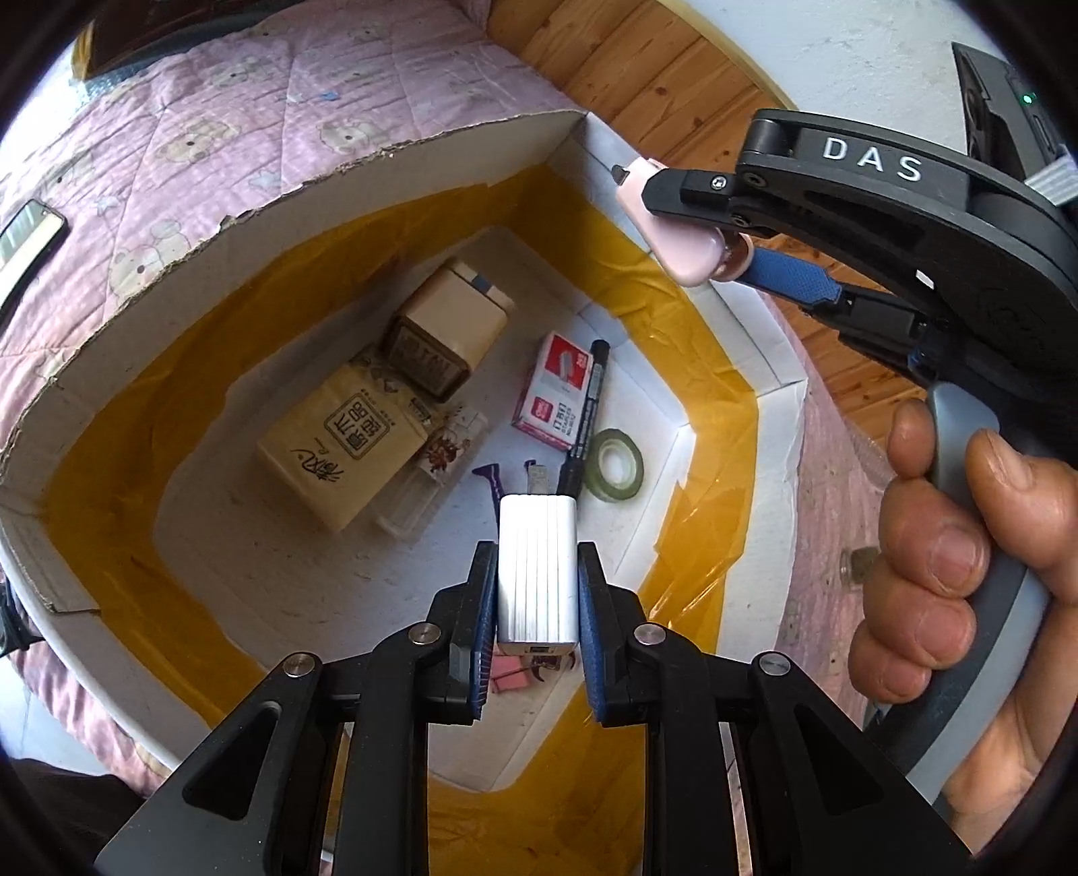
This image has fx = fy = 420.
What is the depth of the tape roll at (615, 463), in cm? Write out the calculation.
True size ≈ 4.8 cm
Edge pixels: (614, 429), (614, 501)
Size in pixels = 501 − 429 = 72 px
Distance = focal length × true size / size in pixels = 420 × 4.8 / 72 = 28.0 cm
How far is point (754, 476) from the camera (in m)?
0.219
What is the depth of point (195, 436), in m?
0.122
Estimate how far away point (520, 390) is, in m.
0.251
